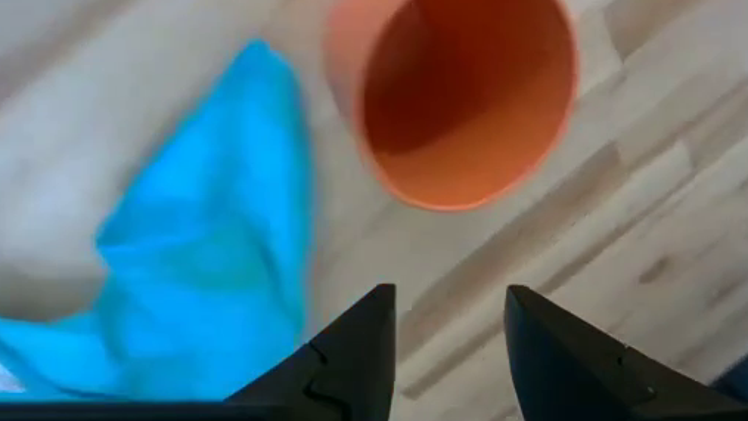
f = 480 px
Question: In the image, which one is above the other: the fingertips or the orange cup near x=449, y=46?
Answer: the orange cup near x=449, y=46

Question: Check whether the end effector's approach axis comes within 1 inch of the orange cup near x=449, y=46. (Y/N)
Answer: N

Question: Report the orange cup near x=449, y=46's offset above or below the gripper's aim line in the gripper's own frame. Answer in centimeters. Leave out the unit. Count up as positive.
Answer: 5.8

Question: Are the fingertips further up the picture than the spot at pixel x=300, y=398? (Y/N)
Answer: Y

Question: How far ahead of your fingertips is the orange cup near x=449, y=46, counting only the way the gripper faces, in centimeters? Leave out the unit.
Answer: 13.9

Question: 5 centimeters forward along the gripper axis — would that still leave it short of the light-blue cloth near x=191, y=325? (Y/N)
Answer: Y

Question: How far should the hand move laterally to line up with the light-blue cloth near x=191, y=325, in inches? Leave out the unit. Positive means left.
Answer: 4.5

